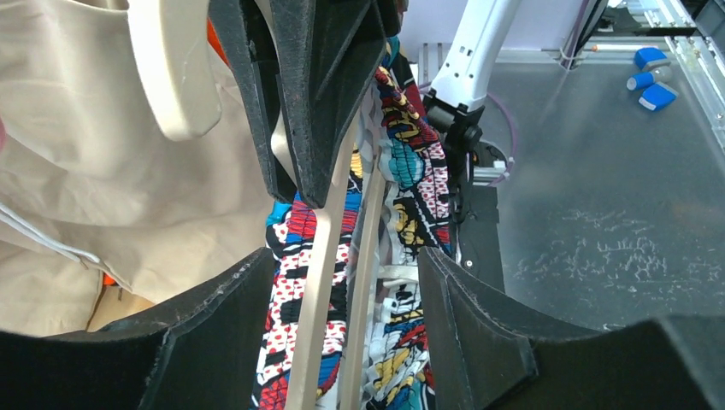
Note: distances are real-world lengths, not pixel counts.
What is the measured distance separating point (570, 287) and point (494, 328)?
51.1cm

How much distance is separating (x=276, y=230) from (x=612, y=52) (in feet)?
2.71

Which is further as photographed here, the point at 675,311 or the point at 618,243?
the point at 618,243

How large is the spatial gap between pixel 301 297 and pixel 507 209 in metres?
0.45

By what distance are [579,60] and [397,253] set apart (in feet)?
2.23

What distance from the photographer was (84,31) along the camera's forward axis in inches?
9.61

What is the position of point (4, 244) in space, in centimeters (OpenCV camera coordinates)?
(-43.2, 4.2, 43.7)

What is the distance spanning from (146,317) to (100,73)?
0.888 feet

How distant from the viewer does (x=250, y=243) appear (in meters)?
0.53

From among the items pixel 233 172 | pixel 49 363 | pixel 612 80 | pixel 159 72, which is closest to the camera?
pixel 49 363

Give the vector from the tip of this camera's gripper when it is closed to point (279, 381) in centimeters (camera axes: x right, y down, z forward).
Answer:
(-3.5, 6.6, 3.1)

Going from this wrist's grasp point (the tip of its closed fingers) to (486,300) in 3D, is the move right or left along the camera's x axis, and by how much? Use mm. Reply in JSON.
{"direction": "right", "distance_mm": 36}

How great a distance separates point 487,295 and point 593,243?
21.06 inches

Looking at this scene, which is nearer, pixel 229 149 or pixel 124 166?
pixel 124 166

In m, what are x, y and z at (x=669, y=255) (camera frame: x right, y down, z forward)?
(0.430, 0.066, 0.519)

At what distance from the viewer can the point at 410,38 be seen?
78.3 centimetres

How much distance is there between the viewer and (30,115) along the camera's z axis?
288mm

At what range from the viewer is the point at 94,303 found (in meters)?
0.50

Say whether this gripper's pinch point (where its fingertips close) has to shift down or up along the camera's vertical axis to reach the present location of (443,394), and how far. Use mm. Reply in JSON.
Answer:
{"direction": "down", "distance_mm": 34}

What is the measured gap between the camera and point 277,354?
0.19 m

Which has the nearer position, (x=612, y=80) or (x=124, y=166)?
(x=124, y=166)

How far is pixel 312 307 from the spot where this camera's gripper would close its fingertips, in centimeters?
2.6

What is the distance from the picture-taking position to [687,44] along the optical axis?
0.74 metres

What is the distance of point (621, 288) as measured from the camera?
0.50 m

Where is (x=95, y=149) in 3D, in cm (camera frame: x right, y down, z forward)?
(-23.1, -5.1, 31.2)

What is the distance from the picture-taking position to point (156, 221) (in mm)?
450

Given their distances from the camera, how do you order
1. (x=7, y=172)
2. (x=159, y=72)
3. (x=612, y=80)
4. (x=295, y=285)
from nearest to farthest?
(x=159, y=72), (x=295, y=285), (x=7, y=172), (x=612, y=80)
